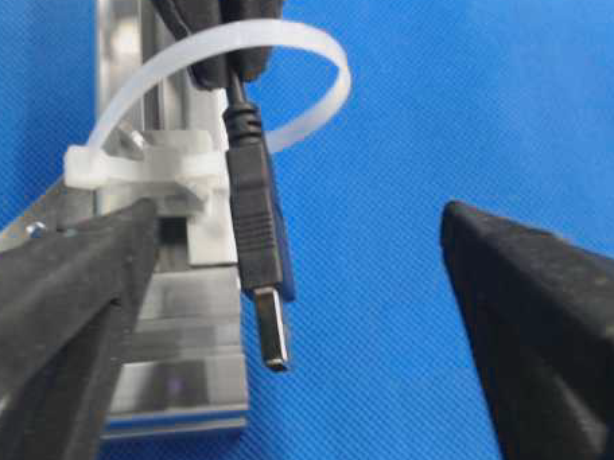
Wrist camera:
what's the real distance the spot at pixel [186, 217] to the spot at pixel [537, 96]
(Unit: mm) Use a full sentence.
Measured point to point, the spot at pixel [186, 217] and the spot at pixel [537, 96] are 102 mm apart.

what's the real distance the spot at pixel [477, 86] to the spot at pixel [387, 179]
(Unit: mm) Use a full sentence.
Measured point to point, the spot at pixel [477, 86] and the spot at pixel [387, 179] are 37 mm apart.

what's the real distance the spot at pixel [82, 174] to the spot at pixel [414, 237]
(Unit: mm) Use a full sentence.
Measured point to point, the spot at pixel [82, 174] and the spot at pixel [414, 237] are 79 mm apart.

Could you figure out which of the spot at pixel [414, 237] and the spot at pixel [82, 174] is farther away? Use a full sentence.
Of the pair the spot at pixel [414, 237] and the spot at pixel [82, 174], the one farther out is the spot at pixel [414, 237].

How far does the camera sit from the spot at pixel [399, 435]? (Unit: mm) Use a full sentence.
Seen from the camera, the spot at pixel [399, 435] lies at a depth of 182 mm.

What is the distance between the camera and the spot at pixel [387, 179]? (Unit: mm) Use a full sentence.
The spot at pixel [387, 179] is at a depth of 206 mm.

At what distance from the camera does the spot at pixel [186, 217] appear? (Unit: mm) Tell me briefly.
The depth of the spot at pixel [186, 217] is 170 mm.

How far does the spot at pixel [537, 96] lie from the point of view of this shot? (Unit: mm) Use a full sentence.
The estimated depth of the spot at pixel [537, 96] from the camera is 220 mm.

